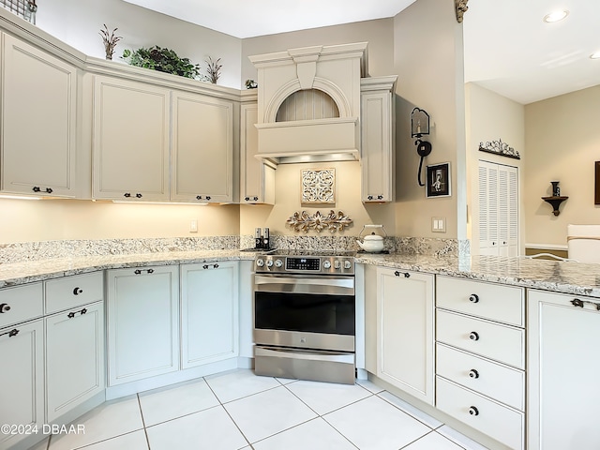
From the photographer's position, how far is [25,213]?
7.16 ft

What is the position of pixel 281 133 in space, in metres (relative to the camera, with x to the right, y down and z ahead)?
(-0.16, -0.79, 2.59)

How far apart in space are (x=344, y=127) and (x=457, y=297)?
1534mm

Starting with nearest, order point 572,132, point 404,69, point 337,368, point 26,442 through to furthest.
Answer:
point 26,442 < point 337,368 < point 404,69 < point 572,132

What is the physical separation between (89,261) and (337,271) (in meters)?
1.85

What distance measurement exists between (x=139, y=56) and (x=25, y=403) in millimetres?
2622

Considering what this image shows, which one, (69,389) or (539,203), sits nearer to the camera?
(69,389)

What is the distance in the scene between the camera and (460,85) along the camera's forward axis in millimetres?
2400

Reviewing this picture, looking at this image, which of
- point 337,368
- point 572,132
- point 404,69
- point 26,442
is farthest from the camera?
point 572,132

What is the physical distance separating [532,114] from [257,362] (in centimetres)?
540

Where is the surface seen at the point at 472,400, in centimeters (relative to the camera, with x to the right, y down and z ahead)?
(94, 96, 164)

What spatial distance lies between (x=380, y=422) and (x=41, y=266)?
236 centimetres

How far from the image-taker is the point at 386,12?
113 inches

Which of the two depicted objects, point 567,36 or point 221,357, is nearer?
point 221,357

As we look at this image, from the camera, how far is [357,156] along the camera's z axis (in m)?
2.61

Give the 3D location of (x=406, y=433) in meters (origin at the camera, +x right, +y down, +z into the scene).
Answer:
(0.62, 1.21, 1.75)

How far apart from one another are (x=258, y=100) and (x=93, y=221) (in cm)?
177

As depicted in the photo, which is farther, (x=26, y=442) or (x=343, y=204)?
(x=343, y=204)

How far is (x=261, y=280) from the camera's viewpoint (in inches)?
97.3

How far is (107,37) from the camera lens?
105 inches

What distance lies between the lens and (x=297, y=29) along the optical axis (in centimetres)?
317

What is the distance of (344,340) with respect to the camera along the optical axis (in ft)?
7.63

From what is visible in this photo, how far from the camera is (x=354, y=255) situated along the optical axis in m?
2.48
